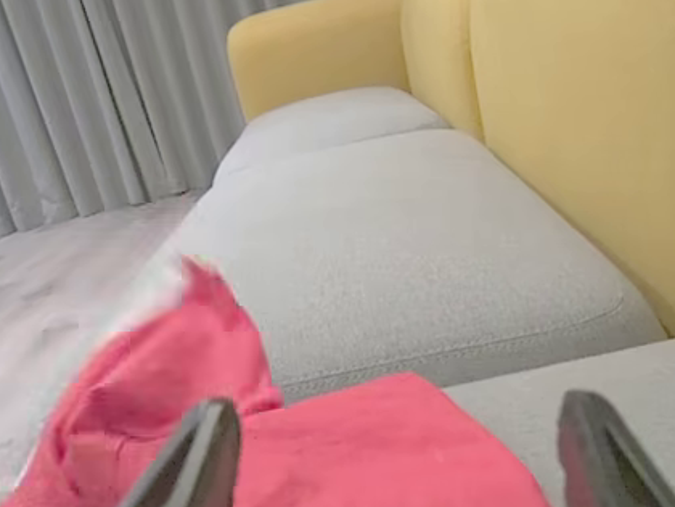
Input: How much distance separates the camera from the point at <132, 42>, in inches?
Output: 140.9
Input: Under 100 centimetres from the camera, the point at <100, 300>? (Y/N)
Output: N
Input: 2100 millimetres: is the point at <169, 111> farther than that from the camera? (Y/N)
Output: Y
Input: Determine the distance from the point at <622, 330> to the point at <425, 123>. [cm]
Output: 120.6
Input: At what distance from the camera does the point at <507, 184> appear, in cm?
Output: 103.5
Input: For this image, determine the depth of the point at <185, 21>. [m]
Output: 3.558
